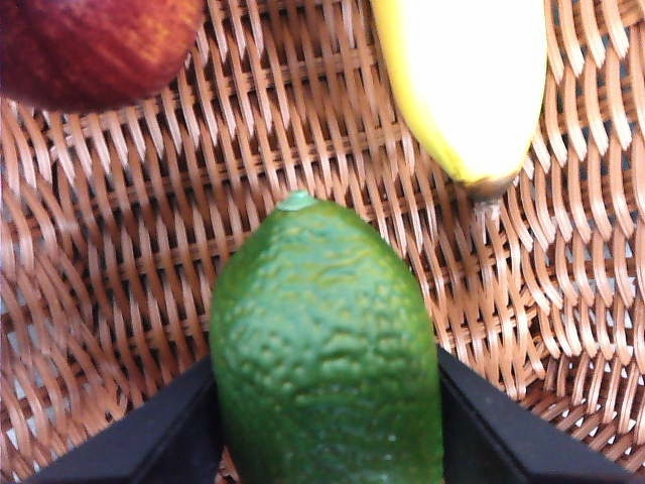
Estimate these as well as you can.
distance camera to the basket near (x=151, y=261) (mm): 142
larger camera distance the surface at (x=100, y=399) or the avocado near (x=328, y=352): surface at (x=100, y=399)
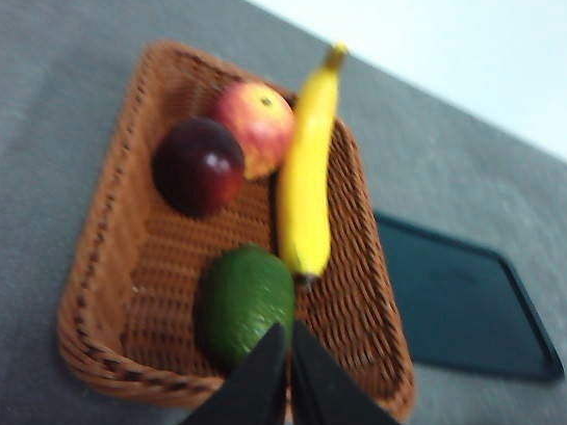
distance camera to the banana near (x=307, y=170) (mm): 378
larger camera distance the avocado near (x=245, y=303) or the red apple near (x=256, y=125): red apple
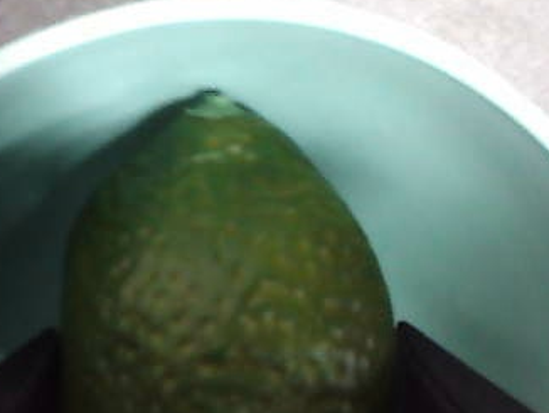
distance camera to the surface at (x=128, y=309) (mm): 93
